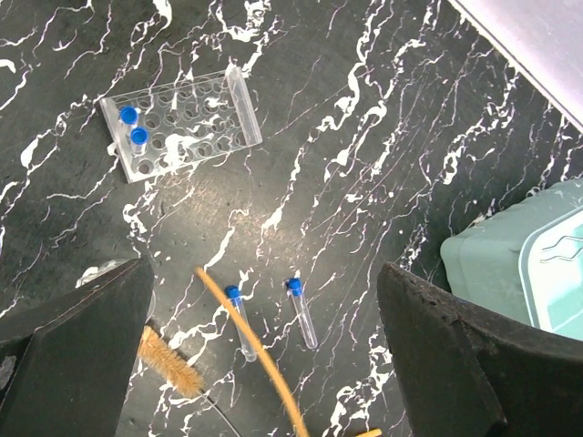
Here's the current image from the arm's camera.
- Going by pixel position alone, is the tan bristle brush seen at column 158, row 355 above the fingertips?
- no
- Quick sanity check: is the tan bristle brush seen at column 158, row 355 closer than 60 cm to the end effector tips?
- yes
